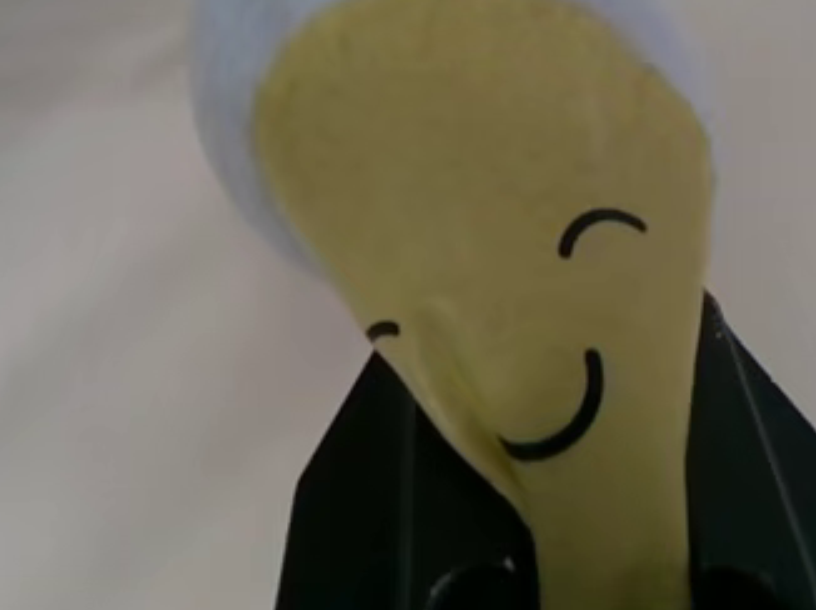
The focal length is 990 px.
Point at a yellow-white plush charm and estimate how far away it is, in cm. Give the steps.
Location: (446, 88)
Opposite edges: (377, 344), (708, 128)
Span in pixels = √((708 − 377)² + (344 − 128)²) = 395 px
Real span ≈ 2.8 cm
Distance = focal length × real span ÷ span in pixels = 990 × 2.8 ÷ 395 = 7.0 cm
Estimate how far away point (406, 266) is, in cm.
6.4
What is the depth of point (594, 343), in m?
0.061
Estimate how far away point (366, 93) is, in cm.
7.0
